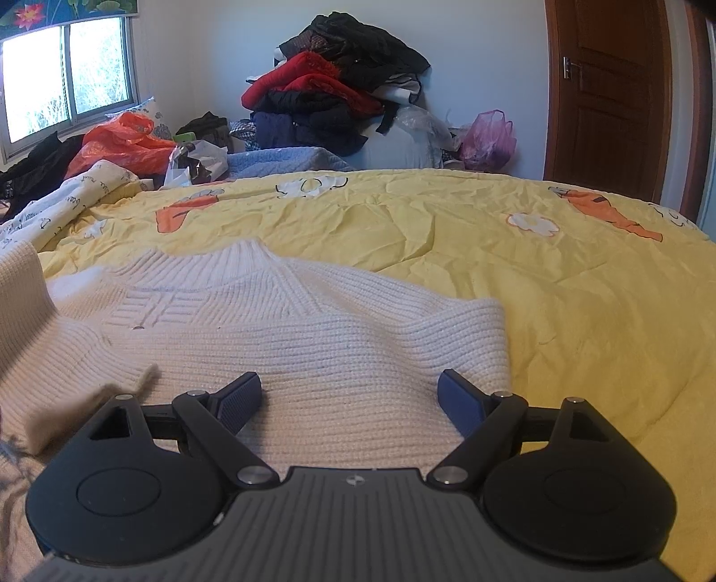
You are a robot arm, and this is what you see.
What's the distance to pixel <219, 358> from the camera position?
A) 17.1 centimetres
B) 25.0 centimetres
A) 17.1 centimetres
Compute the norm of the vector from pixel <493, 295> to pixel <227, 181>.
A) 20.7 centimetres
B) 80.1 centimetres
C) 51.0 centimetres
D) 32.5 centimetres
C) 51.0 centimetres
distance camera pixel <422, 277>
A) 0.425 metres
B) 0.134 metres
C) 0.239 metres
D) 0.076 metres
C) 0.239 metres
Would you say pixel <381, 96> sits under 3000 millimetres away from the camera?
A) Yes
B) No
A) Yes
